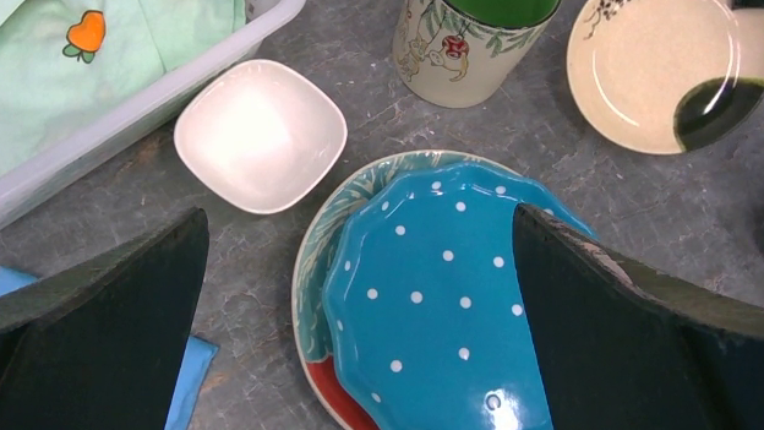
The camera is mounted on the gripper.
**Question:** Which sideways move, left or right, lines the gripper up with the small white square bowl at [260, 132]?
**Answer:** Left.

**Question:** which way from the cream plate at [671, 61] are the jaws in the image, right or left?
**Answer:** Left.

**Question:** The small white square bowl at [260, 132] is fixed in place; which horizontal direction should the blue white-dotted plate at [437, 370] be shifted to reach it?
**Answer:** Left.

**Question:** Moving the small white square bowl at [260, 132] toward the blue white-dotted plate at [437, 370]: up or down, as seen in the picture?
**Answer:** Down.

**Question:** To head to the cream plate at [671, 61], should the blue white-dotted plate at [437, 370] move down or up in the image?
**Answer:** Up.

